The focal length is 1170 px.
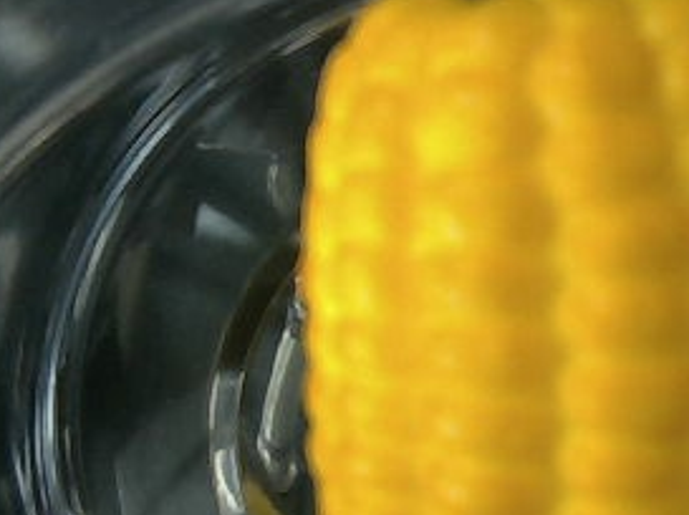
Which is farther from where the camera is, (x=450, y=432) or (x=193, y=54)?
(x=193, y=54)

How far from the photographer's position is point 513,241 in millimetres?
87

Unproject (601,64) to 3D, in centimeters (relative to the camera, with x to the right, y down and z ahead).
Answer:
(2.0, -1.5, 8.8)

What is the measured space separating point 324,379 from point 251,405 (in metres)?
0.135

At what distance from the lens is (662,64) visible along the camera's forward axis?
0.089m

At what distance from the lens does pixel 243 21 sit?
147 mm

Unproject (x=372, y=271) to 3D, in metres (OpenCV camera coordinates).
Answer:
(0.002, 0.001, 0.092)

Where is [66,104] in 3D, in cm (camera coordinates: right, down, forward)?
(-3.4, -1.9, 15.0)

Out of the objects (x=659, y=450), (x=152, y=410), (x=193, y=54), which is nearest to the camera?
(x=659, y=450)

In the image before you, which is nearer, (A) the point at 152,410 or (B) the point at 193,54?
(B) the point at 193,54

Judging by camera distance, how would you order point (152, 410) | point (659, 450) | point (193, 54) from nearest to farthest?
point (659, 450) < point (193, 54) < point (152, 410)

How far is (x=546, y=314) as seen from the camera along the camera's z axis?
8.7cm

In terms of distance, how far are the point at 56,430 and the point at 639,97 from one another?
0.515ft

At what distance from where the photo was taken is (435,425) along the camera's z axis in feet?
0.294

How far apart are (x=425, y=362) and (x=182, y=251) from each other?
130 mm

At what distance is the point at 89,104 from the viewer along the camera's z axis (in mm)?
152

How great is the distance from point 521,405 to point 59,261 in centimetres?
12.4

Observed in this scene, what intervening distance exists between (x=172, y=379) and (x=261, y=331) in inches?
0.76

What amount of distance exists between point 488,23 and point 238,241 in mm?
130

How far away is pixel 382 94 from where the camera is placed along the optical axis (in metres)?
0.095

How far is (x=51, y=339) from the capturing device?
0.209 m

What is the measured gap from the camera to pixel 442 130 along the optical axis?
0.294 feet
